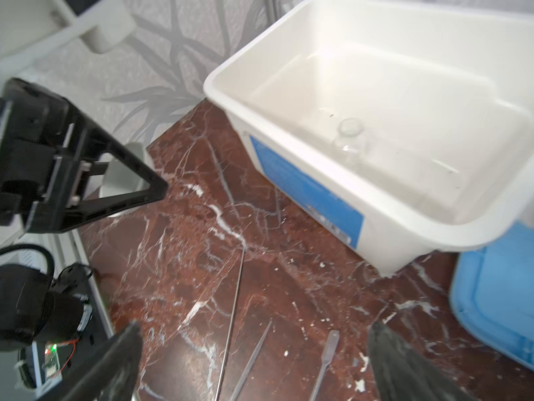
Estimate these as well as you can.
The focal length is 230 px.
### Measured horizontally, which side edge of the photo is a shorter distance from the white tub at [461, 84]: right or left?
Right

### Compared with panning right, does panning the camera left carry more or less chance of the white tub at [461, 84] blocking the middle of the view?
Less

